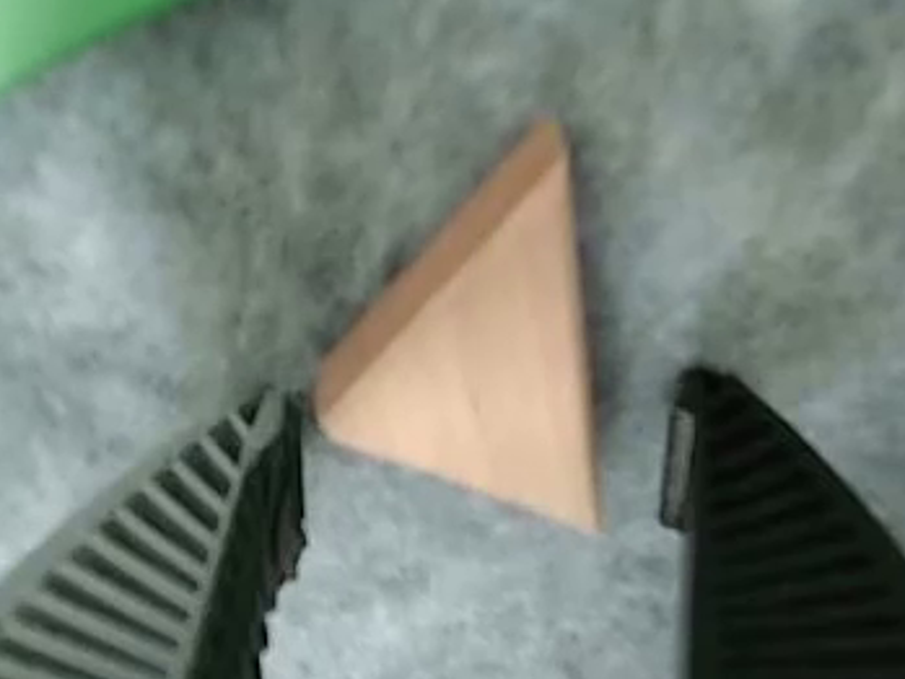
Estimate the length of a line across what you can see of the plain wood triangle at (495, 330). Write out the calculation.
True span ~ 2.3 cm
Endpoints: (341, 341), (584, 325)
Apparent span = sqrt((584 - 341)**2 + (341 - 325)**2) = 244 px
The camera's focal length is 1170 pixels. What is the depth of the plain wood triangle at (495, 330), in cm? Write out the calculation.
Distance = focal length * true span / apparent span = 1170 * 2.3 / 244 = 11.0 cm
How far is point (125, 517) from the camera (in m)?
0.099
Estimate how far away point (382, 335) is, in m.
0.104
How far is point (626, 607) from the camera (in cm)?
14.3
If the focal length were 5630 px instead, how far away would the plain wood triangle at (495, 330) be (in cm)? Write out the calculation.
Distance = focal length * true span / apparent span = 5630 * 2.3 / 244 = 53.1 cm
